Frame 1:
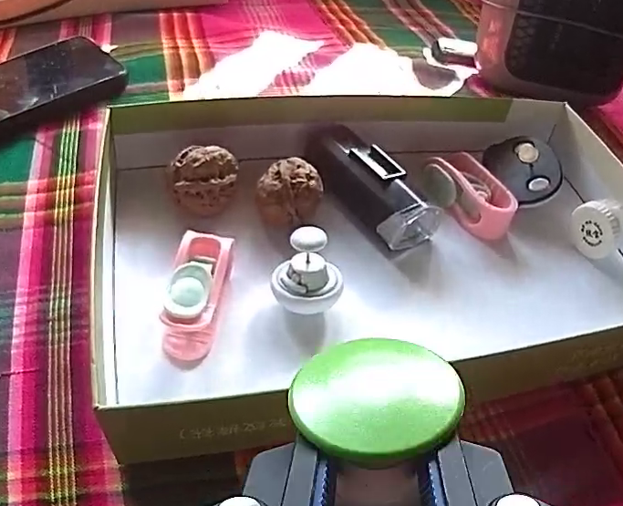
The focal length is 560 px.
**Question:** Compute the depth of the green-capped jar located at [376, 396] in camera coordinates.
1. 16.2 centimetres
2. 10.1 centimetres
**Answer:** 2

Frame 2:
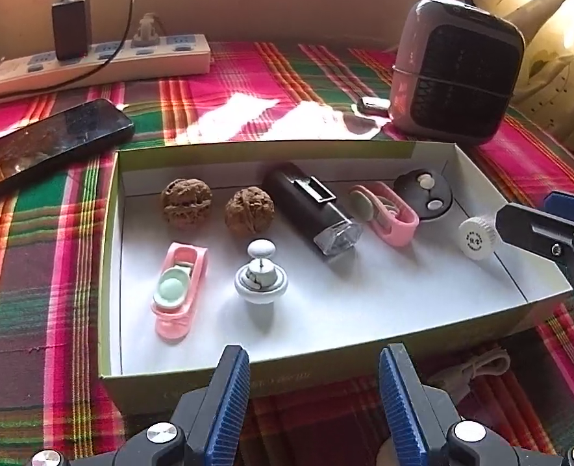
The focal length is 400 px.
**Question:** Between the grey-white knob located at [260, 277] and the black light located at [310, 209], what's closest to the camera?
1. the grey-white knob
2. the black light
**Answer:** 1

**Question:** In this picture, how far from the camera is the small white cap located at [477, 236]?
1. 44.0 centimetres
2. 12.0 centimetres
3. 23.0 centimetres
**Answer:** 3

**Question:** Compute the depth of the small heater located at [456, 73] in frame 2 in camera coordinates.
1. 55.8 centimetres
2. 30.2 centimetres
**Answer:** 2

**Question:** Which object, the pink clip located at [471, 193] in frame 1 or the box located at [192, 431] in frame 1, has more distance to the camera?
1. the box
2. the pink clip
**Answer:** 2

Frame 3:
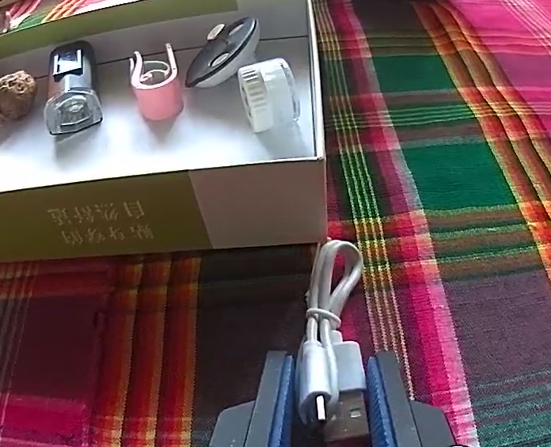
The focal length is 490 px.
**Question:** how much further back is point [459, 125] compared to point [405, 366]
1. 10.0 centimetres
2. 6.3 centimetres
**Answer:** 2

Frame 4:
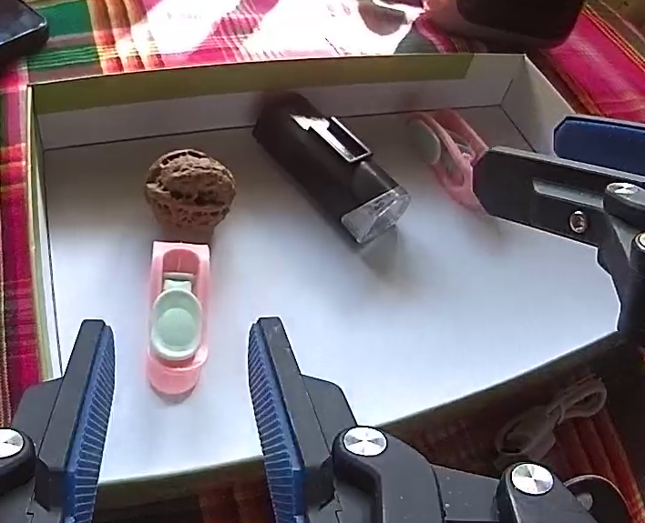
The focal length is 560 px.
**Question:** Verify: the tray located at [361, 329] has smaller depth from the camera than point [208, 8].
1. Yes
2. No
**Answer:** 1

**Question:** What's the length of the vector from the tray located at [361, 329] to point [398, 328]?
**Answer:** 1.4 centimetres.

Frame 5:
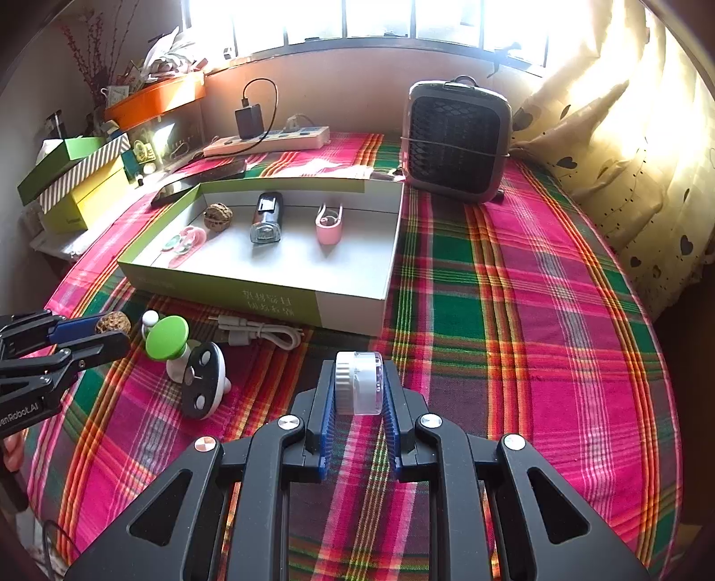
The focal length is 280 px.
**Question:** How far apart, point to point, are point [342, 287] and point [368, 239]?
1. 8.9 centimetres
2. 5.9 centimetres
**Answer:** 2

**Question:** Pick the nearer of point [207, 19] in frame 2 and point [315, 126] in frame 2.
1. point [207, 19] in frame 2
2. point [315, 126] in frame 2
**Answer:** 2

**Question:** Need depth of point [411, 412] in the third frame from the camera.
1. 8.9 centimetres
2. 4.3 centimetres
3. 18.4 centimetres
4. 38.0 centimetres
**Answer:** 1

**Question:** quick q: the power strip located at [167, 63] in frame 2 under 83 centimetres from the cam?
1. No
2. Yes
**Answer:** 2

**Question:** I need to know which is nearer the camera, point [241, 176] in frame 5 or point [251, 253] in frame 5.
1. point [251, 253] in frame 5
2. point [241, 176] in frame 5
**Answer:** 1

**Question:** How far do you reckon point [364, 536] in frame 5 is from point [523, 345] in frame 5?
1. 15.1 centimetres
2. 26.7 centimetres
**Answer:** 1

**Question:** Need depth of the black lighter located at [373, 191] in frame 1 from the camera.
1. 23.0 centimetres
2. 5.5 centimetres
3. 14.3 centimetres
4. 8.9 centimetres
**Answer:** 1

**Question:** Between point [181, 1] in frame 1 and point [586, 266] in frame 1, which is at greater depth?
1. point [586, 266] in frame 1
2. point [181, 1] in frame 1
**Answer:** 2

